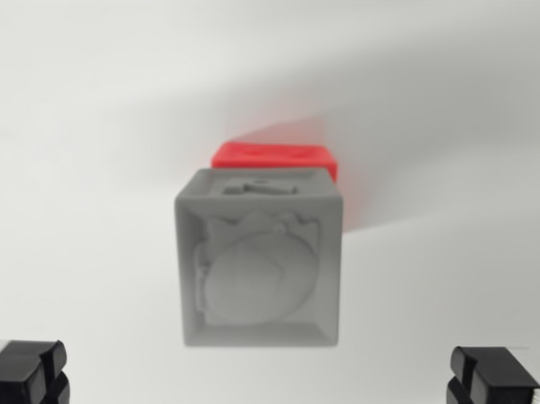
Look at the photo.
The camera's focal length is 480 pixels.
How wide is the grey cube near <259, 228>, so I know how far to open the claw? About 2.1 inches across.
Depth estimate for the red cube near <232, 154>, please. About 9.0 inches from the camera.
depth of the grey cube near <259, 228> Looks like 6.3 inches.
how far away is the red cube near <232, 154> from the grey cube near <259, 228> Just about 3.1 inches.
